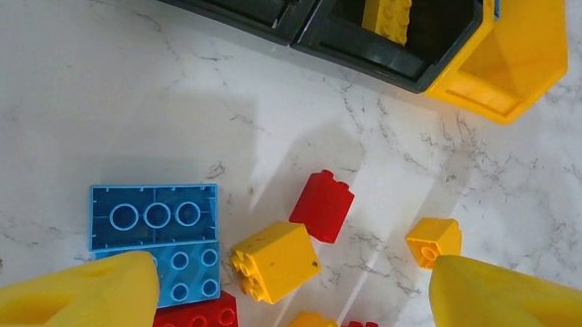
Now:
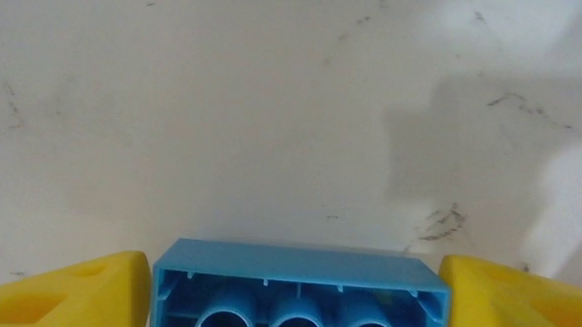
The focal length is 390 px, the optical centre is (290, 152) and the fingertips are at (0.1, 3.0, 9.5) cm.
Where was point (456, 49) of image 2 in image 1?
[215, 95]
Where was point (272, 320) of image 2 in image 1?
[145, 207]
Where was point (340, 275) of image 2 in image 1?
[173, 183]
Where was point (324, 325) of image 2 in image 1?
[168, 207]
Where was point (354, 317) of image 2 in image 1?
[180, 202]
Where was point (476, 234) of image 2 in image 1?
[230, 175]
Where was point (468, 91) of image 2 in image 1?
[222, 113]
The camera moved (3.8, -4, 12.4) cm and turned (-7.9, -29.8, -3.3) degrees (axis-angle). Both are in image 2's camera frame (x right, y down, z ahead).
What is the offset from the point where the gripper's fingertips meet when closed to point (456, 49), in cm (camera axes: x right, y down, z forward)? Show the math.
Same point in image 1: (215, 95)
Lens distortion: small
With the camera's turn undone = (215, 95) rotated by (7.9, 29.8, 3.3) degrees = (430, 35)
Shift in x = 430 - 456 = -26 px
Pixels from centre = 430 - 290 = 140 px
Depth = (focal length * move right - pixels from centre * move ahead) / shift = (390 * 3.8 - 140 * 12.4) / (-26) = (1482 - 1736) / (-26) = -254 / (-26) = 9.8 cm
Right of the camera = (x - centre x) * depth / focal length = (456 - 290) * 9.8 / 390 = 4.2 cm
Down from the camera = (y - centre y) * depth / focal length = (49 - 152) * 9.8 / 390 = -2.6 cm
From the fingertips = (right, down, depth) - fingertips = (4.2, -2.6, 9.8) - (0.1, 3.0, 9.5) = (4.1, -5.6, 0.3) cm
Between the fingers? no
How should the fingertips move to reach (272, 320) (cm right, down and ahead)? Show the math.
Same point in image 1: (145, 207)
Lens distortion: small
With the camera's turn undone = (145, 207) rotated by (7.9, 29.8, 3.3) degrees = (354, 148)
Shift in y = 148 - 320 = -172 px
Pixels from centre = 148 - 152 = -4 px
Depth = (focal length * move down - pixels from centre * move ahead) / shift = (390 * (-4) - (-4) * 12.4) / (-172) = (-1560 - (-49.6)) / (-172) = -1510.4 / (-172) = 8.8 cm
Right of the camera = (x - centre x) * depth / focal length = (272 - 290) * 8.8 / 390 = -0.4 cm
Down from the camera = (y - centre y) * depth / focal length = (320 - 152) * 8.8 / 390 = 3.8 cm
From the fingertips = (right, down, depth) - fingertips = (-0.4, 3.8, 8.8) - (0.1, 3.0, 9.5) = (-0.5, 0.8, -0.7) cm
Between the fingers? yes
